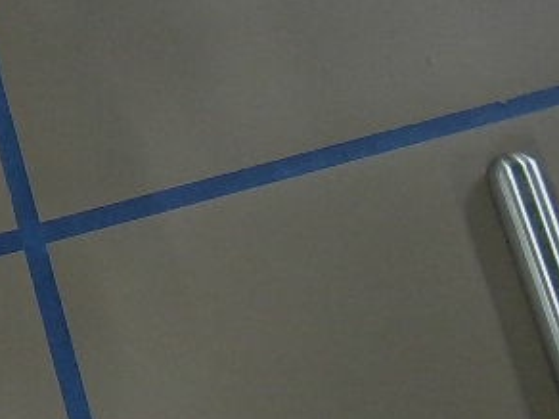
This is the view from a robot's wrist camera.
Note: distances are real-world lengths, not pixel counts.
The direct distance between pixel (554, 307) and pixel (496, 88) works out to 108 mm.
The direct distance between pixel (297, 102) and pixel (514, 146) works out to 107 mm.
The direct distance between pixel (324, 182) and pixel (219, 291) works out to 72 mm.
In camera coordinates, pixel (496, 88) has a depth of 449 mm.
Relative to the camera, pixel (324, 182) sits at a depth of 422 mm.
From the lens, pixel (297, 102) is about 427 mm away.
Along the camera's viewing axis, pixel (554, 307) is 422 mm out.
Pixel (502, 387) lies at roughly 421 mm from the camera.
